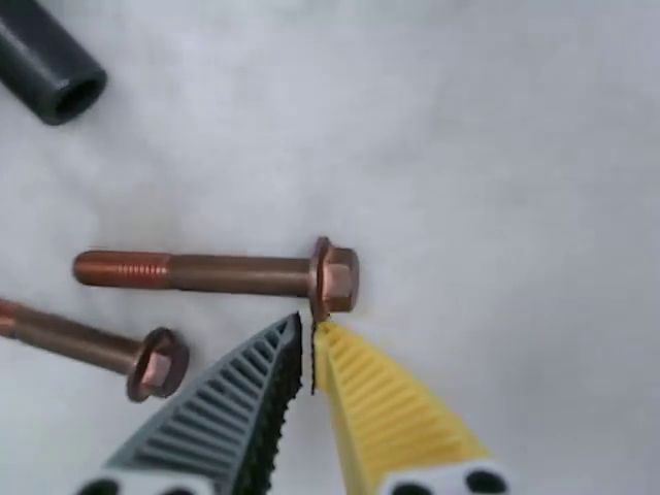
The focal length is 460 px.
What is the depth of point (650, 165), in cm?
12.4
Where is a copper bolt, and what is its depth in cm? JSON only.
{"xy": [211, 272], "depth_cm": 14.1}
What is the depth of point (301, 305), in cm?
15.0
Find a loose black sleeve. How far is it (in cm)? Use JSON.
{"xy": [51, 72], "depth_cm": 11.8}
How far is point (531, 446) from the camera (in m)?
0.165
